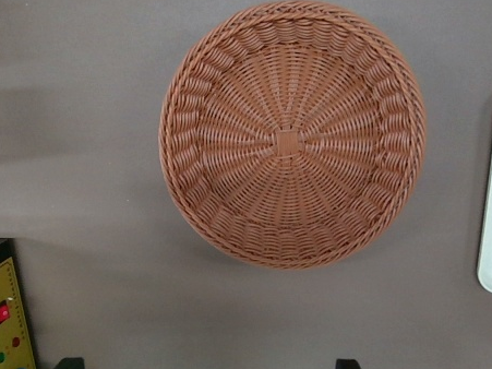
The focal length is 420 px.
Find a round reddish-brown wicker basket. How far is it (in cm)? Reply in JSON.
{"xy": [291, 126], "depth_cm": 50.4}
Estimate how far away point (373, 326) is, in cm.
59.4
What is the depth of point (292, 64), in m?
0.481
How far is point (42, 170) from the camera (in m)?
0.554
